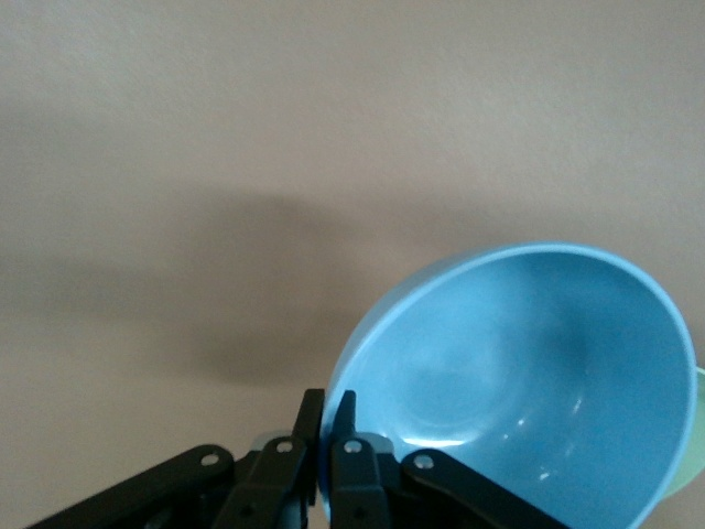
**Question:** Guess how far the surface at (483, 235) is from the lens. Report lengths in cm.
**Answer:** Depth: 31.1 centimetres.

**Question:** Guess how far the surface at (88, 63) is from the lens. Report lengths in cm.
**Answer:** Depth: 24.0 centimetres.

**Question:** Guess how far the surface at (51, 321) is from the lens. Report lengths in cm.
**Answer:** Depth: 28.2 centimetres.

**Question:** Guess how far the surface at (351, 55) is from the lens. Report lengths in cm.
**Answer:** Depth: 26.1 centimetres.

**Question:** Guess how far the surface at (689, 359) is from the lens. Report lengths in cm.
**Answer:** Depth: 13.9 centimetres.

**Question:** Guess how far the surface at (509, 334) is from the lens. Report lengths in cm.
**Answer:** Depth: 17.6 centimetres.

